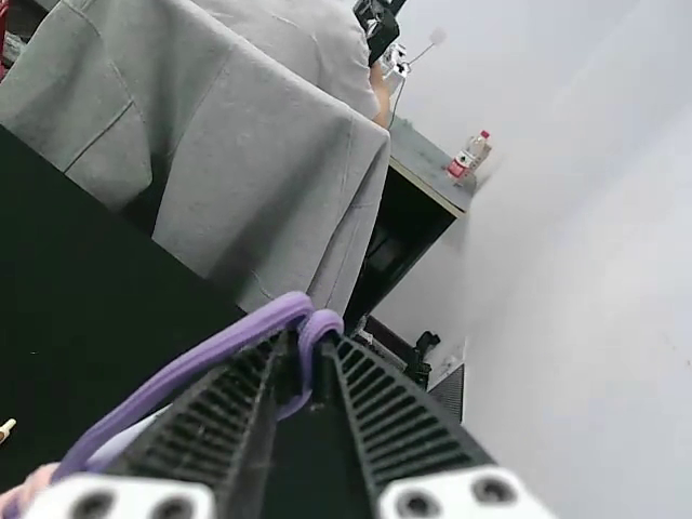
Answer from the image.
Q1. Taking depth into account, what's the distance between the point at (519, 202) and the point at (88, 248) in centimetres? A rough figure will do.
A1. 156 centimeters

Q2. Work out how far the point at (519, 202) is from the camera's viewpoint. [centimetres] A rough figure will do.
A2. 178 centimeters

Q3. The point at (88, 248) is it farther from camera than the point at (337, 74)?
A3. no

